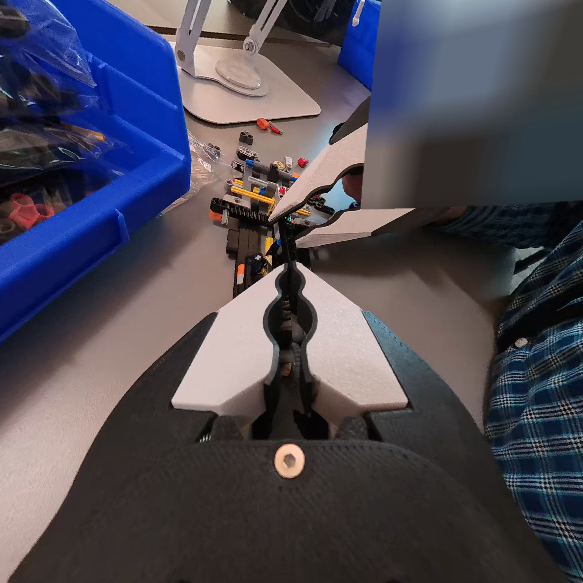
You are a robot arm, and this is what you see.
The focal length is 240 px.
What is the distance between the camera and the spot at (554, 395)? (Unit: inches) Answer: In camera coordinates, the spot at (554, 395) has a depth of 6.6 in.
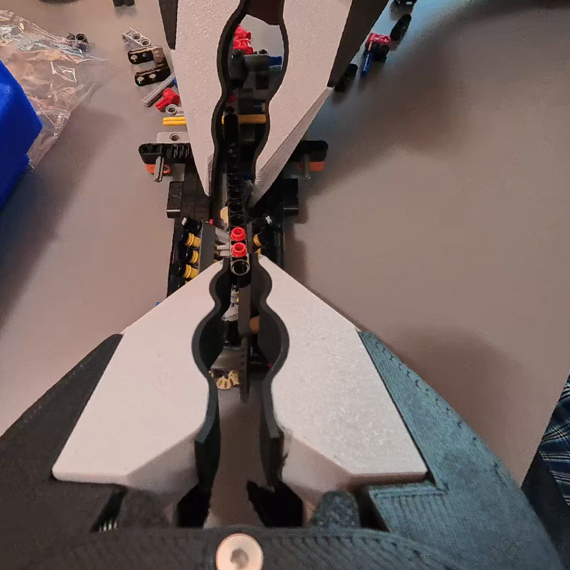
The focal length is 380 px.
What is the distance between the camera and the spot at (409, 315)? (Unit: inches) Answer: In camera coordinates, the spot at (409, 315) has a depth of 8.1 in.
